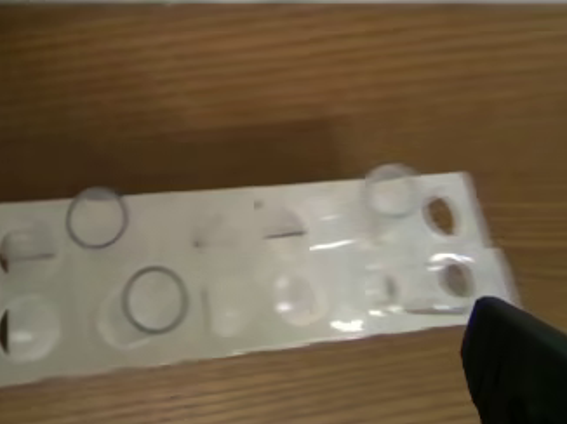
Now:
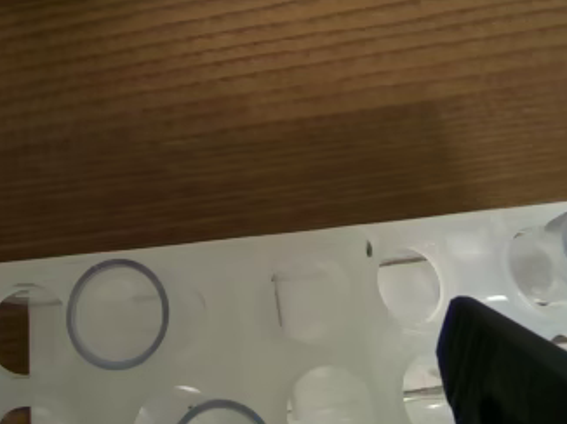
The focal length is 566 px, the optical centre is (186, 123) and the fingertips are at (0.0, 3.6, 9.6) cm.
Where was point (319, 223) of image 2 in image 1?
[225, 186]
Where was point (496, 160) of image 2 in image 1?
[374, 164]
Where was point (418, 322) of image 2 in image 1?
[288, 252]
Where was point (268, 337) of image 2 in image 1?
[188, 255]
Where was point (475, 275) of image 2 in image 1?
[329, 225]
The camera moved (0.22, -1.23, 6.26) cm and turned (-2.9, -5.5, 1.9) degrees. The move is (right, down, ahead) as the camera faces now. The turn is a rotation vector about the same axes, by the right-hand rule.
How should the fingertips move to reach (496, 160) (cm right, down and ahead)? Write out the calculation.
In image 1: (374, 164)
Lens distortion: small
Corrected for the turn = (374, 164) rotated by (2.9, 5.5, -1.9) degrees = (437, 129)
Disparity in x = 437 - 496 = -59 px
Pixels from centre = 437 - 186 = 251 px
Depth = (focal length * move right - pixels from centre * move ahead) / disparity = (566 * 0.22 - 251 * 6.26) / (-59) = (124.52 - 1571.26) / (-59) = -1446.74 / (-59) = 24.5 cm
Right of the camera = (x - centre x) * depth / focal length = (496 - 186) * 24.5 / 566 = 13.4 cm
Down from the camera = (y - centre y) * depth / focal length = (160 - 123) * 24.5 / 566 = 1.6 cm
From the fingertips = (right, down, depth) - fingertips = (13.4, 1.6, 24.5) - (0.0, 3.6, 9.6) = (13.4, -2.0, 14.9) cm
If I closed now, would that point be between the fingertips? no
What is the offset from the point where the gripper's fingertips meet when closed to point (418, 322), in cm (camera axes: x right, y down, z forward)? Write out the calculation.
In image 1: (288, 252)
Lens distortion: small
Corrected for the turn = (288, 252) rotated by (2.9, 5.5, -1.9) degrees = (348, 220)
Disparity in y = 220 - 322 = -102 px
Pixels from centre = 220 - 123 = 97 px
Depth = (focal length * move down - pixels from centre * move ahead) / disparity = (566 * (-1.23) - 97 * 6.26) / (-102) = (-696.18 - 607.22) / (-102) = -1303.4 / (-102) = 12.8 cm
Right of the camera = (x - centre x) * depth / focal length = (418 - 186) * 12.8 / 566 = 5.2 cm
Down from the camera = (y - centre y) * depth / focal length = (322 - 123) * 12.8 / 566 = 4.5 cm
From the fingertips = (right, down, depth) - fingertips = (5.2, 4.5, 12.8) - (0.0, 3.6, 9.6) = (5.2, 0.9, 3.2) cm
If I closed now, would that point be between the fingertips? no
